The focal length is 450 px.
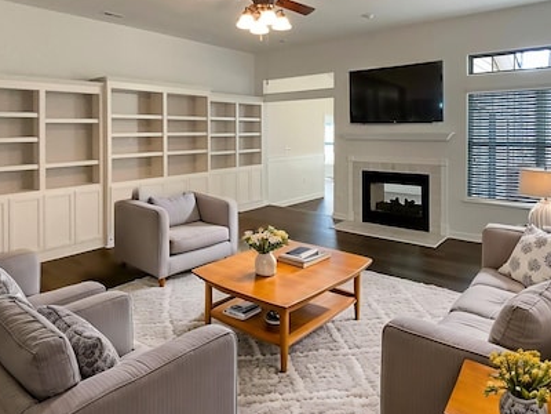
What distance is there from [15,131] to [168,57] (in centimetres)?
266

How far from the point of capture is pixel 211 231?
486 cm

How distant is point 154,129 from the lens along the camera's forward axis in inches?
260

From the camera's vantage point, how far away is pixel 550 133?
5681mm

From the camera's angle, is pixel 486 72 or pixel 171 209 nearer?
pixel 171 209

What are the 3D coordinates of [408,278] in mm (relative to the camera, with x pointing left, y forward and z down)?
(-1357, 4651, 727)

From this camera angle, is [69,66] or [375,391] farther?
[69,66]

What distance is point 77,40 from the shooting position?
18.8ft

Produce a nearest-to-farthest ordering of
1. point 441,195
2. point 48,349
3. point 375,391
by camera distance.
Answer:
point 48,349 < point 375,391 < point 441,195

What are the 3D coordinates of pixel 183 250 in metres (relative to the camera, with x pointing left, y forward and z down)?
(0.95, 4.53, 0.44)

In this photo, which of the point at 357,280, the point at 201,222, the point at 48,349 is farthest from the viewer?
the point at 201,222

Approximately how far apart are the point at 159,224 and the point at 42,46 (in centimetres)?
301

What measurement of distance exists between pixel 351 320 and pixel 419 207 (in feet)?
12.1

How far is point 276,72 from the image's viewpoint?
27.1 feet

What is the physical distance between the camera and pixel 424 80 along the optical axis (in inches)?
254

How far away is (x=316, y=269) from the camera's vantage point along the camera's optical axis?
11.6 feet

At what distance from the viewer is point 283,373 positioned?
2822mm

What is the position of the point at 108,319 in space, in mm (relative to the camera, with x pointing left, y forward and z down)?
(804, 2106, 536)

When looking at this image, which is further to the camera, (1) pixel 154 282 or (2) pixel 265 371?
(1) pixel 154 282

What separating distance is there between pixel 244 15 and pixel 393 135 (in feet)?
12.4

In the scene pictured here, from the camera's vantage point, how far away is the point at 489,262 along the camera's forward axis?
3643 millimetres

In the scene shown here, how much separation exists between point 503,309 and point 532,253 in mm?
1673

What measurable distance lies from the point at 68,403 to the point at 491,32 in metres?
6.34
